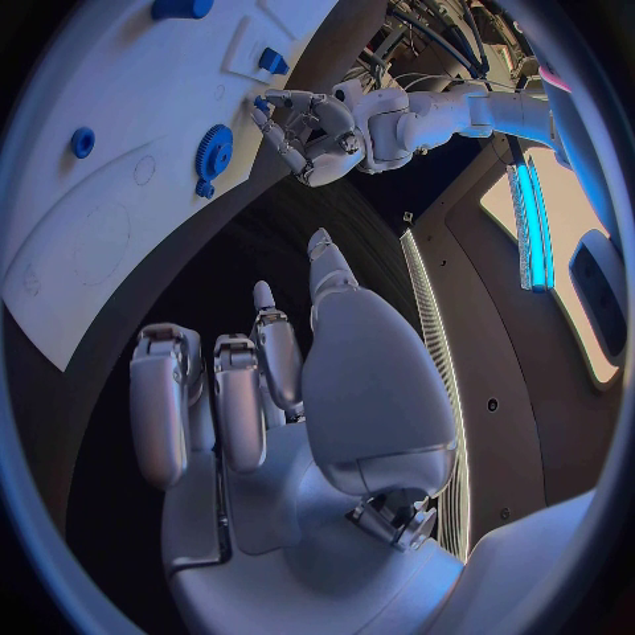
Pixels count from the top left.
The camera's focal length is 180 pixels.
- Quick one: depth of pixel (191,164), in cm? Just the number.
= 14.6
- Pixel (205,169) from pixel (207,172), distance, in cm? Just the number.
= 0.5
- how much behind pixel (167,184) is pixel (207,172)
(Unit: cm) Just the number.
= 3.9
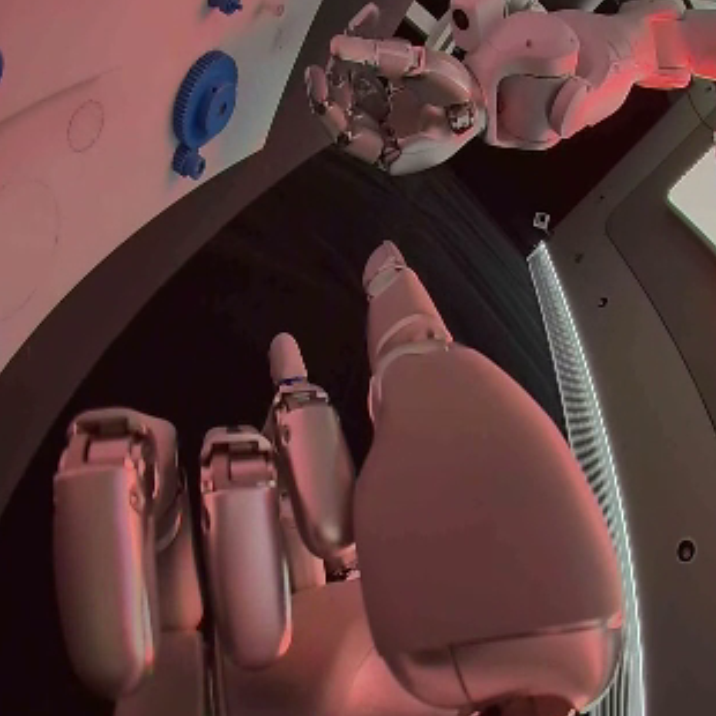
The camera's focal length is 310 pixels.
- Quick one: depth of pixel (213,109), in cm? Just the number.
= 18.4
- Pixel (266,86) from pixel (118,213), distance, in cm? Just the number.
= 17.9
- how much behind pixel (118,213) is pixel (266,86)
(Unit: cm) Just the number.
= 9.3
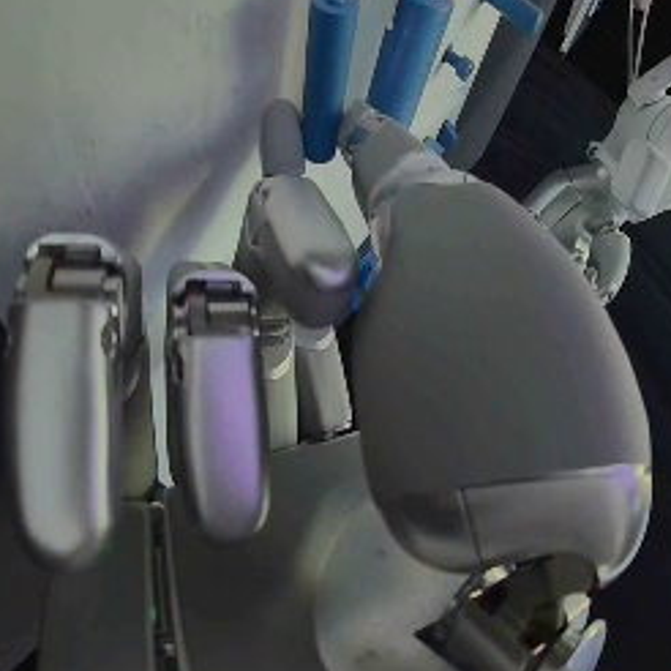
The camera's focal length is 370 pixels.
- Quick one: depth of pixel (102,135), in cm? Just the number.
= 7.6
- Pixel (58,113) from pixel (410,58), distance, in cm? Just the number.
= 11.8
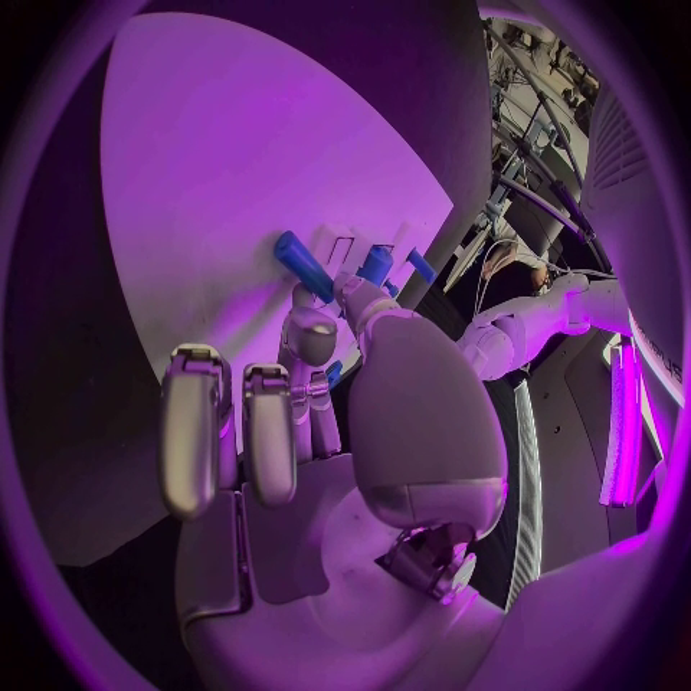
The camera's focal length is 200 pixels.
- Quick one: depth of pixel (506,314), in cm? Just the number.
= 29.1
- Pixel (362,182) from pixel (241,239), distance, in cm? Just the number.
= 8.2
